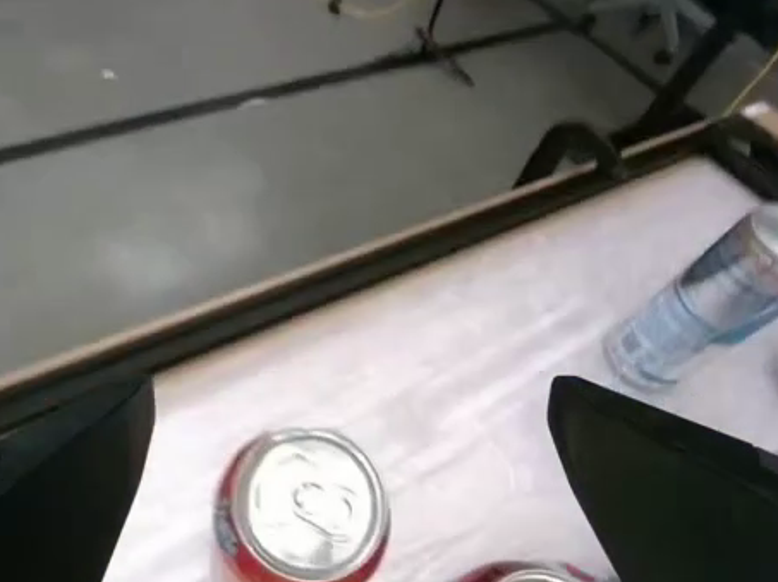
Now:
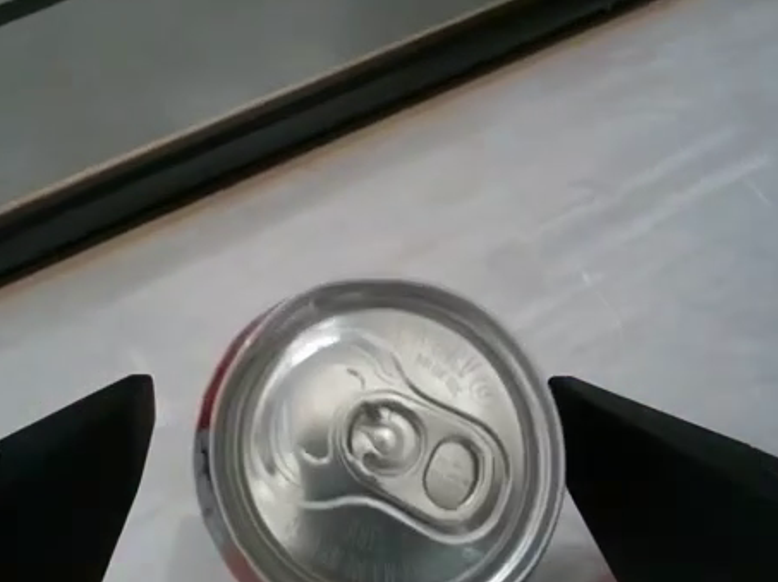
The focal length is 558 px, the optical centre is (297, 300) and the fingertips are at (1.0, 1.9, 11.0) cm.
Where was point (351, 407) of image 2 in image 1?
[296, 484]
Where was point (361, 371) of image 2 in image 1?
[301, 469]
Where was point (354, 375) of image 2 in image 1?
[297, 470]
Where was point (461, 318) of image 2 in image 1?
[347, 448]
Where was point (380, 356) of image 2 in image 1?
[309, 463]
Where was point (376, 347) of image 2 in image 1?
[308, 459]
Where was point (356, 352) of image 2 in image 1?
[299, 460]
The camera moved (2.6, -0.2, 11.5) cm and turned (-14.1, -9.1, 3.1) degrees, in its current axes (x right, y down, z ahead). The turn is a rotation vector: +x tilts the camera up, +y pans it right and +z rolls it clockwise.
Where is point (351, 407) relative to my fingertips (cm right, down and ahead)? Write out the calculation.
Same point in image 1: (296, 484)
Lens distortion: small
Corrected for the turn = (296, 484) rotated by (14.1, 9.1, -3.1) degrees = (390, 339)
Disparity in y = 339 - 407 = -68 px
Pixels from centre = 339 - 300 = 39 px
Depth = (focal length * move down - pixels from centre * move ahead) / disparity = (558 * (-0.2) - 39 * 11.5) / (-68) = (-111.6 - 448.5) / (-68) = -560.1 / (-68) = 8.2 cm
Right of the camera = (x - centre x) * depth / focal length = (351 - 297) * 8.2 / 558 = 0.8 cm
Down from the camera = (y - centre y) * depth / focal length = (407 - 300) * 8.2 / 558 = 1.6 cm
Offset = (right, down, depth) - fingertips = (0.8, 1.6, 8.2) - (1.0, 1.9, 11.0) = (-0.2, -0.3, -2.8) cm
Is that point where the fingertips would close? maybe
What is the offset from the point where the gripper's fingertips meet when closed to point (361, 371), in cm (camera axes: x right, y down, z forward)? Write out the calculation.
Same point in image 1: (301, 469)
Lens distortion: small
Corrected for the turn = (301, 469) rotated by (14.1, 9.1, -3.1) degrees = (394, 325)
Disparity in y = 325 - 371 = -46 px
Pixels from centre = 325 - 300 = 25 px
Depth = (focal length * move down - pixels from centre * move ahead) / disparity = (558 * (-0.2) - 25 * 11.5) / (-46) = (-111.6 - 287.5) / (-46) = -399.1 / (-46) = 8.7 cm
Right of the camera = (x - centre x) * depth / focal length = (361 - 297) * 8.7 / 558 = 1.0 cm
Down from the camera = (y - centre y) * depth / focal length = (371 - 300) * 8.7 / 558 = 1.1 cm
Offset = (right, down, depth) - fingertips = (1.0, 1.1, 8.7) - (1.0, 1.9, 11.0) = (0.0, -0.8, -2.3) cm
Is that point where the fingertips would close? maybe
